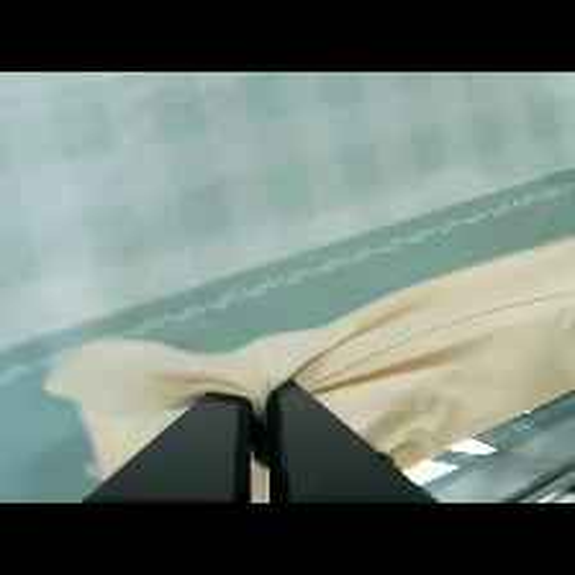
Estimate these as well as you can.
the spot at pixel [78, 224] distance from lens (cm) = 47
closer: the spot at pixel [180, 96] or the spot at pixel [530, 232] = spot at pixel [180, 96]
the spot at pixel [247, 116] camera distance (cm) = 52
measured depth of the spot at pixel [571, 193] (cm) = 66
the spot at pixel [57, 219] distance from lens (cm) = 46
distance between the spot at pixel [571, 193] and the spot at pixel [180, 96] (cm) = 43
